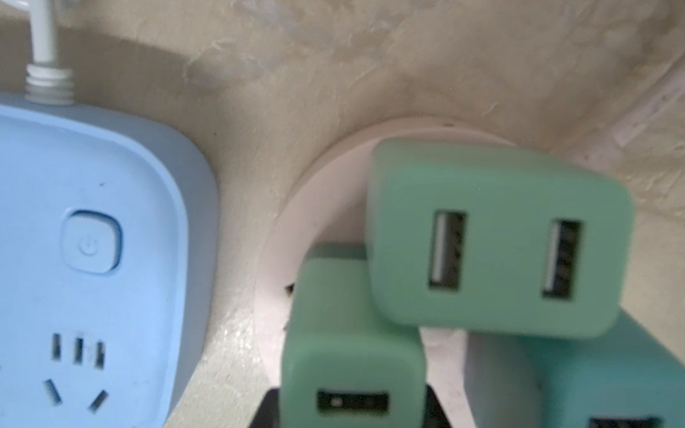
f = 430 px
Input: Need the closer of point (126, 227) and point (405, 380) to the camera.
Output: point (405, 380)
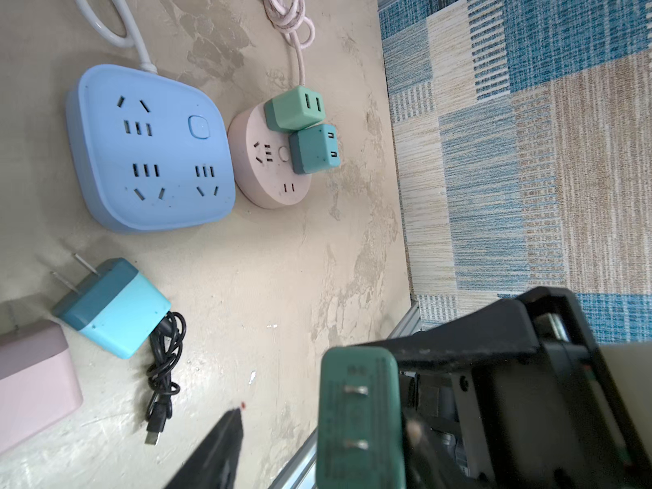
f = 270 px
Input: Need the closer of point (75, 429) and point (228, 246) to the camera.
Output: point (75, 429)
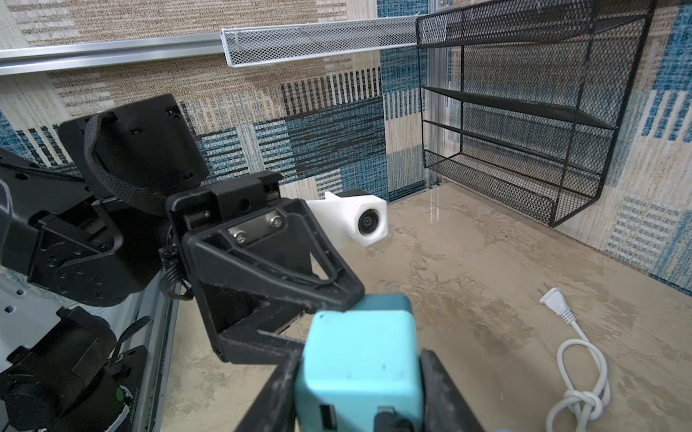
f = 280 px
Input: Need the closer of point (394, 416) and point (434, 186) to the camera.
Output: point (394, 416)
